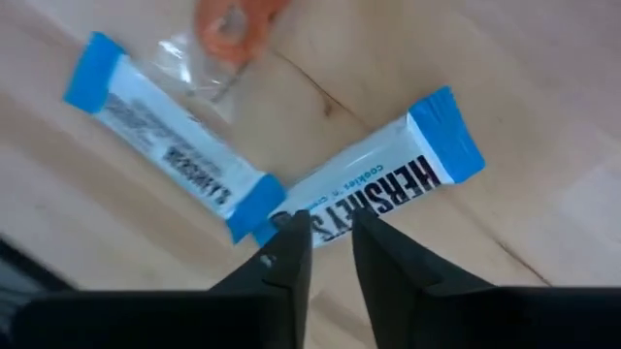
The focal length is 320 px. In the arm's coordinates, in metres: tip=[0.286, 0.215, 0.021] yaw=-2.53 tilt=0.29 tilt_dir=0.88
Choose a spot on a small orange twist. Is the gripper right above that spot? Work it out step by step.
Small orange twist: pixel (231, 51)
Where the gripper would land: (345, 207)
Offset right in the picture ≈ -0.044 m
Offset up in the picture ≈ 0.054 m
Picture right, in the arm's axes = (cos(yaw), sin(yaw)) = (cos(-2.53), sin(-2.53)) = (-0.819, -0.574)
Picture up, in the arm's axes = (-sin(yaw), cos(yaw)) = (0.574, -0.819)
Move = offset right · picture right + offset up · picture up = -0.044 · (-0.819, -0.574) + 0.054 · (0.574, -0.819) = (0.067, -0.019) m
New position = tip + move = (0.286, 0.215) + (0.067, -0.019) = (0.353, 0.196) m
Distance to move = √(0.067² + (-0.019)²) = 0.070 m
Lined up (within 0.02 m)? 0.070 ≥ 0.02, so no
